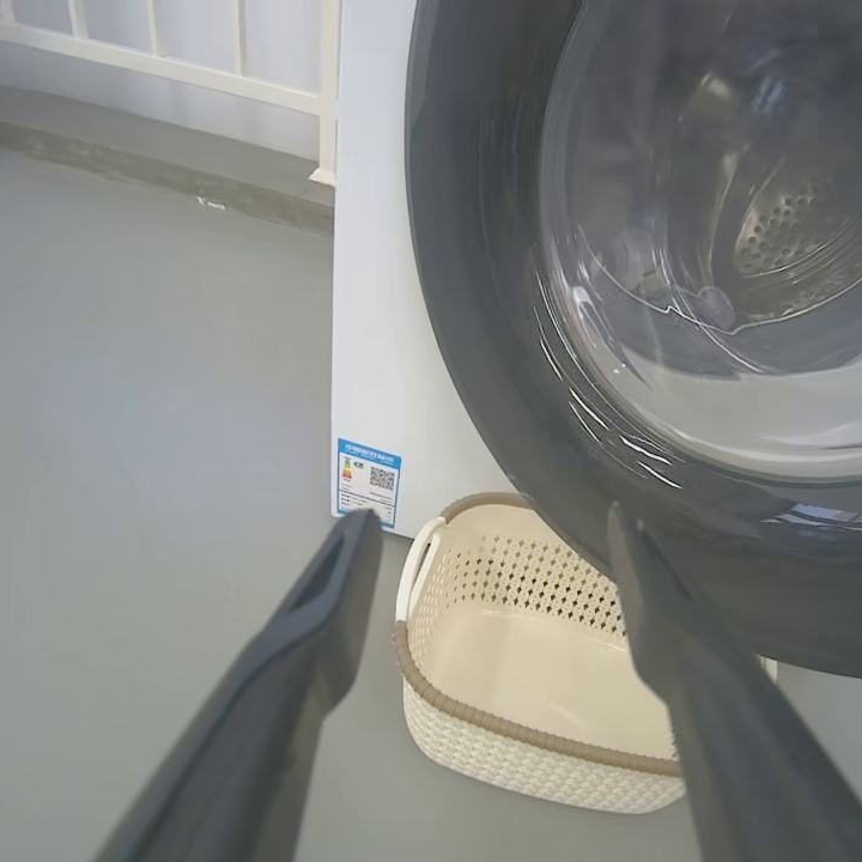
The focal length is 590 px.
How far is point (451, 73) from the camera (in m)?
0.333
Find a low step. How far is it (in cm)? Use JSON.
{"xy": [116, 151], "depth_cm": 105.5}
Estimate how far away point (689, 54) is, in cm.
34.8
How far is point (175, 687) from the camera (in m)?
0.456
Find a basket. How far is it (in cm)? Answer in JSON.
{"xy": [513, 754], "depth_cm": 38.7}
